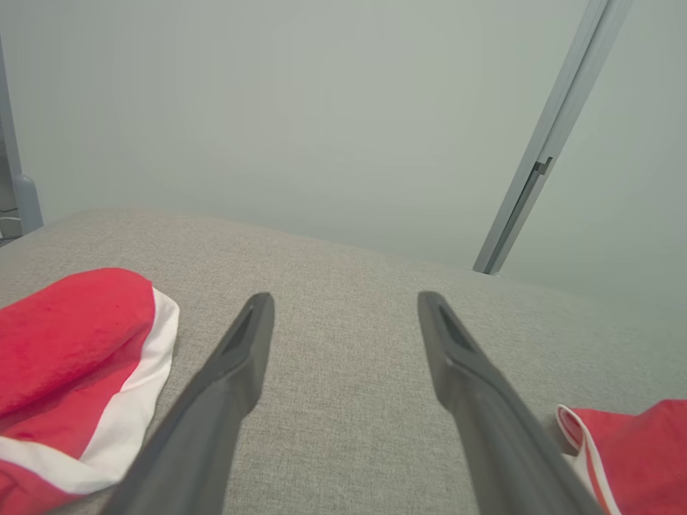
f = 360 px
The depth of point (654,500) is 178mm.
Looking through the camera, point (656,84) is about 625mm away.
The estimated depth of point (336,78) from the camera is 647mm.
Measured point to point, point (112,15) and point (609,236) are 1040mm apart.
